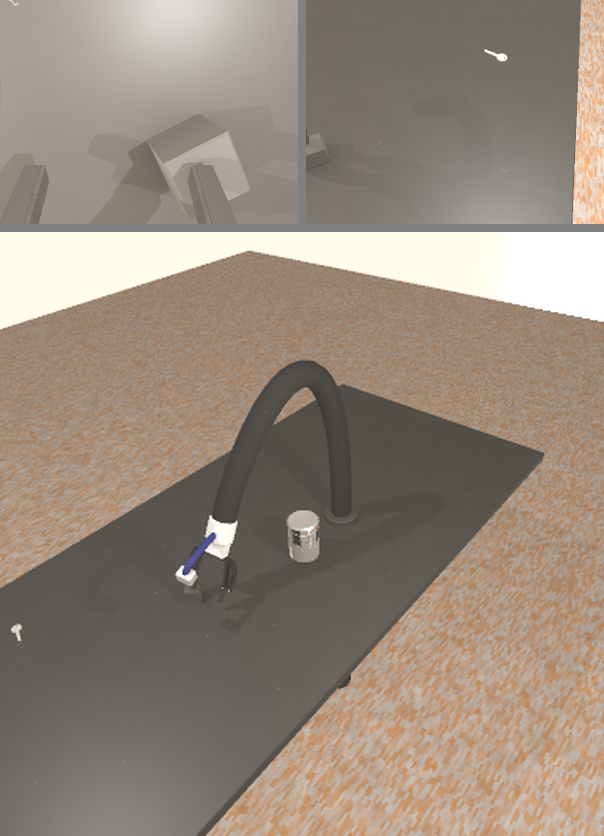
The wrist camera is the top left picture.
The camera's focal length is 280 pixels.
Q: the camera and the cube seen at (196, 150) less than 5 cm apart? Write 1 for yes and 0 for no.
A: 0
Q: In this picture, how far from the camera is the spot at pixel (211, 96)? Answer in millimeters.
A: Roughly 159 mm from the viewpoint.
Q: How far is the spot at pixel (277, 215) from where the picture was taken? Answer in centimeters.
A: It's roughly 19.0 cm from the lens.
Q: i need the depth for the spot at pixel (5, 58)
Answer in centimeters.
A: The spot at pixel (5, 58) sits about 12.8 cm away.
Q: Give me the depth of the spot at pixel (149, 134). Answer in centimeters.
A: The spot at pixel (149, 134) sits about 15.5 cm away.
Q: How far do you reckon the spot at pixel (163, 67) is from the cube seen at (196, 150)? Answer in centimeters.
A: Roughly 4.8 cm.
